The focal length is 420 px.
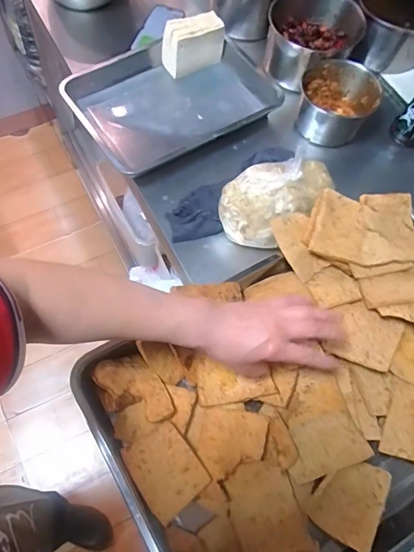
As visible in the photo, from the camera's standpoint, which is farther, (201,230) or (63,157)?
(63,157)

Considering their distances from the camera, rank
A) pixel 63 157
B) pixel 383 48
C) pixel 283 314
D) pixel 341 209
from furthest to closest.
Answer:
pixel 63 157 > pixel 383 48 > pixel 341 209 > pixel 283 314

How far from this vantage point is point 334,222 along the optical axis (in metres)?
0.660

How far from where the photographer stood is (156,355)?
0.569 m

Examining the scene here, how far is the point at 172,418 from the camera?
1.746 feet

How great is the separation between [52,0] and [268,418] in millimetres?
1069

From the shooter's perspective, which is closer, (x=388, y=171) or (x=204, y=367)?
(x=204, y=367)

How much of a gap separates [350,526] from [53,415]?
1113mm

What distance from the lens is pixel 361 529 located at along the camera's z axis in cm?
51.0

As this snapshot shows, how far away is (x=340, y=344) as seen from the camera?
1.929 feet

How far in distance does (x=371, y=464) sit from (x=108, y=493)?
1032 millimetres

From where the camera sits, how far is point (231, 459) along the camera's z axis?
0.520m

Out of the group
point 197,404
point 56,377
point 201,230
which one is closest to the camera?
point 197,404

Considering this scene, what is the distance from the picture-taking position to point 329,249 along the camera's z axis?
2.107 ft

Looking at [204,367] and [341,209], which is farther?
[341,209]

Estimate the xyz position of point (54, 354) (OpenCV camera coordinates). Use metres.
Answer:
(-0.575, 0.296, 1.500)

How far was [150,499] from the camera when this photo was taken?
49.3 centimetres

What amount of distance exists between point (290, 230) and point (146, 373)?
30.5cm

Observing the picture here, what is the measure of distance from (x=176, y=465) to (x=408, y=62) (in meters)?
0.997

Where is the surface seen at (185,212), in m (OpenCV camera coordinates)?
(-0.044, -0.117, 0.795)

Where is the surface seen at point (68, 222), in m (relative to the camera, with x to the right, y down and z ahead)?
(-0.590, -0.222, 1.734)

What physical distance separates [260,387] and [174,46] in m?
0.753

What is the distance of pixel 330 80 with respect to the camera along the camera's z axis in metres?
0.935
